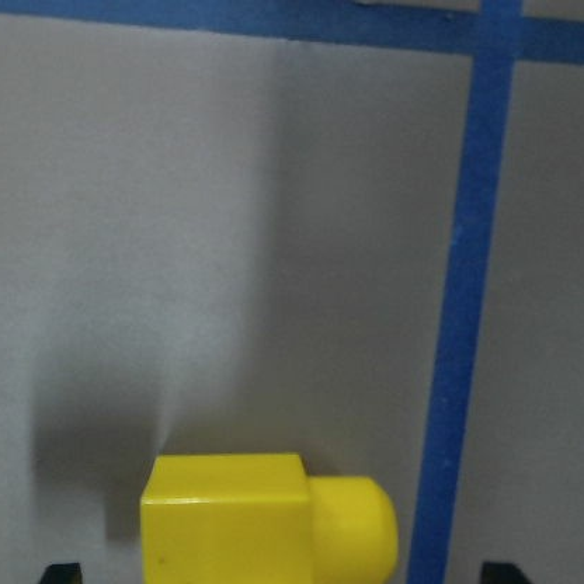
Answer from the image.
the yellow block at <246, 576> sideways distance from gripper: Left 1.0 cm
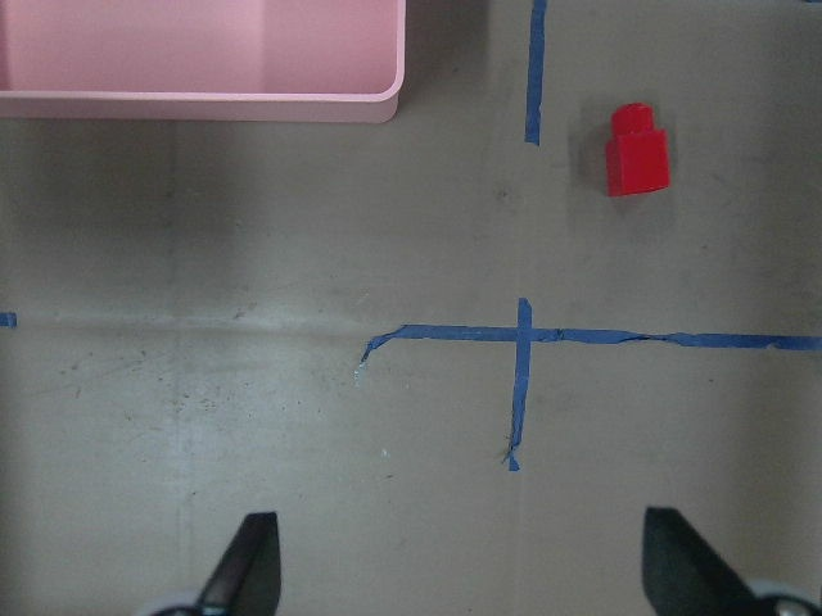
the red block at <638, 152> sideways distance from gripper: Right 13.3 cm
